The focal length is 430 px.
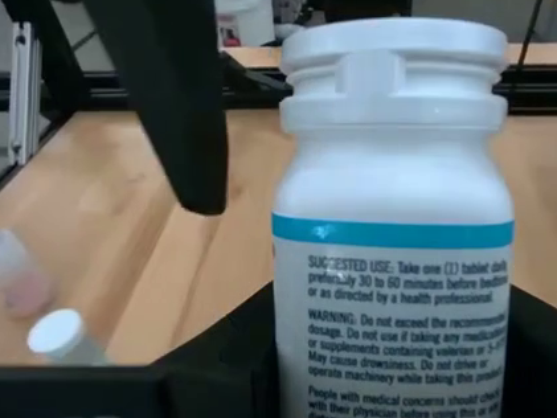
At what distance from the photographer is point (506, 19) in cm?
274.6

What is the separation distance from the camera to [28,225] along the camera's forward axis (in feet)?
1.34

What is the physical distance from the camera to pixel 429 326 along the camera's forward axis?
0.06 m

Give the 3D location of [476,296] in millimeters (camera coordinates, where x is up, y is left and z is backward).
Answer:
(-13, -28, -58)

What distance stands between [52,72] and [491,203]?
0.57 metres

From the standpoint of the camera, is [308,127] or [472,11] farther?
[472,11]

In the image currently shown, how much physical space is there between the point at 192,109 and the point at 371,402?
0.06m

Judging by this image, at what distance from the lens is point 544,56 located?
52.0 cm

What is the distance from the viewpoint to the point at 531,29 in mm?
399

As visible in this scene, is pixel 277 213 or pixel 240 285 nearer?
pixel 277 213

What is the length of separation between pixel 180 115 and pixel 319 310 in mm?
41

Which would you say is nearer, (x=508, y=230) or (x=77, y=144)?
(x=508, y=230)

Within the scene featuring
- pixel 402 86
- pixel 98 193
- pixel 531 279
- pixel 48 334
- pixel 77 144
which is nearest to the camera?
pixel 402 86

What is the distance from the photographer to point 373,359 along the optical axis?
0.202 feet

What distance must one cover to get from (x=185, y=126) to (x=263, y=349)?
0.04 m

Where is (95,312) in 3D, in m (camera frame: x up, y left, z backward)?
(-0.075, 0.129, -0.326)

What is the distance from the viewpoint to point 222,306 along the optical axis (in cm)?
31.4

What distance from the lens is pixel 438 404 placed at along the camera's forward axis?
0.06 m

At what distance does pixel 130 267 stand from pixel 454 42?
335mm

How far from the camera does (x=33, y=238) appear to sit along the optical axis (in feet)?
1.29

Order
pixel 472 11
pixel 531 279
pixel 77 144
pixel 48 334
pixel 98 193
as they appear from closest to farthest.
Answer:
1. pixel 48 334
2. pixel 531 279
3. pixel 98 193
4. pixel 77 144
5. pixel 472 11

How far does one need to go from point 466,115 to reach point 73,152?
1.641ft

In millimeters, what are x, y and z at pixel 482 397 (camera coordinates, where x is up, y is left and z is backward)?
(-29, -31, -61)
